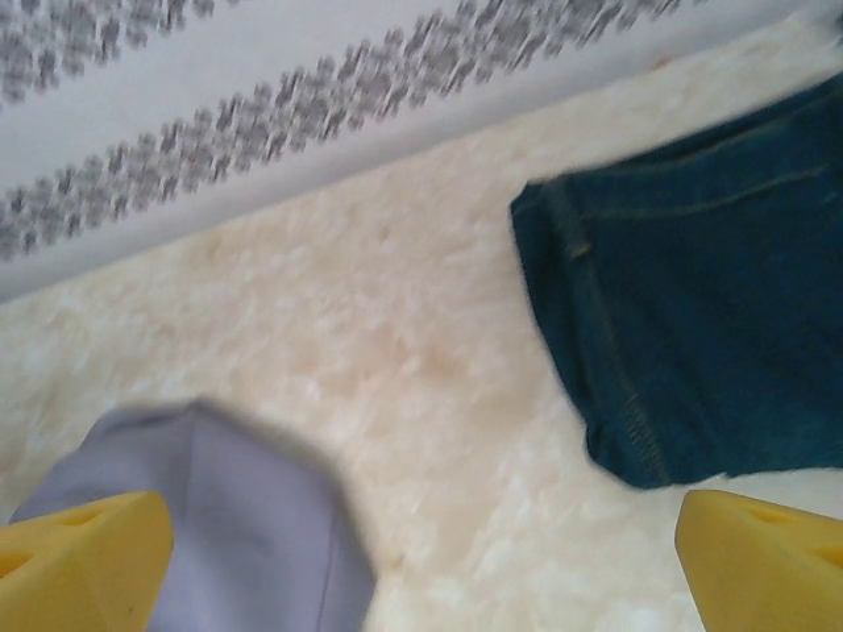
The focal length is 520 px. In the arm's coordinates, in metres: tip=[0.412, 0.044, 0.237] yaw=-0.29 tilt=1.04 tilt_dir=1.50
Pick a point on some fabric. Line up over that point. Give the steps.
Fabric: at (682, 263)
Where the gripper would land: (569, 594)
Gap right in the picture ≈ 0.093 m
Gap up in the picture ≈ 0.163 m
Picture right, in the arm's axes = (cos(yaw), sin(yaw)) = (cos(-0.29), sin(-0.29)) = (0.958, -0.286)
Picture up, in the arm's axes = (-sin(yaw), cos(yaw)) = (0.286, 0.958)
Move = gap right × picture right + gap up × picture up = 0.093 × (0.958, -0.286) + 0.163 × (0.286, 0.958) = (0.136, 0.130) m
New position = tip + move = (0.412, 0.044) + (0.136, 0.130) = (0.548, 0.174) m
Distance to move = √(0.136² + 0.130²) = 0.188 m
Already lined up (within 0.02 m)? 0.188 ≥ 0.02, so no
